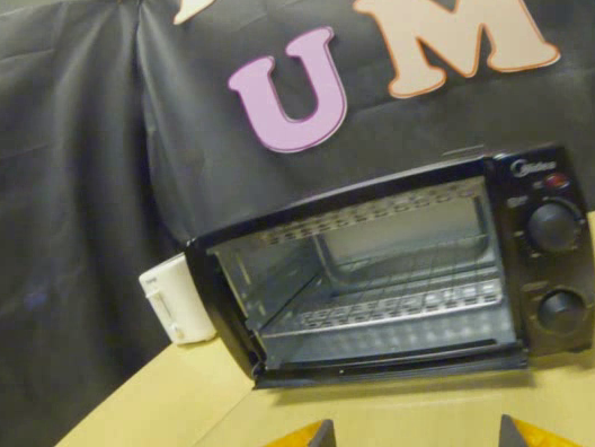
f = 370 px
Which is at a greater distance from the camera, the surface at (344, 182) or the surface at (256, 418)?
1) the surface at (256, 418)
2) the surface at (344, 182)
2)
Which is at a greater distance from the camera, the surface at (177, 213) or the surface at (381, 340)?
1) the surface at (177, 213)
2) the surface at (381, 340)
1)
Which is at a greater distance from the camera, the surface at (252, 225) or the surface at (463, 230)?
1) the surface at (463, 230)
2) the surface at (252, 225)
1)
